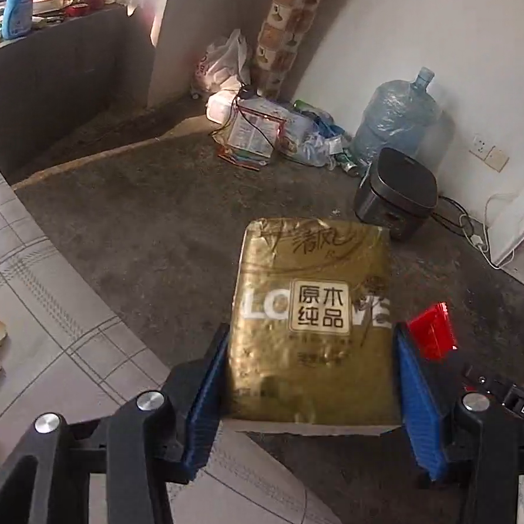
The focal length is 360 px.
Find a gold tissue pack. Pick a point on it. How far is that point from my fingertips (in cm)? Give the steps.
Where the fingertips would meet: pixel (307, 339), depth ~ 13.1 cm
Gold tissue pack: pixel (313, 321), depth ~ 10.5 cm
Forward = object depth - fingertip depth = 10.5 - 13.1 = -2.6 cm
Right of the fingertips ~ 0.2 cm
Down from the fingertips ~ -1.2 cm
Total distance = sqrt(forward**2 + right**2 + down**2) = sqrt((-2.6)**2 + 0.2**2 + (-1.2)**2) = 2.9 cm
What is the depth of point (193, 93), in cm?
132.7
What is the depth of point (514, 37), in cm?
104.7
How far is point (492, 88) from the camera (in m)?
1.208
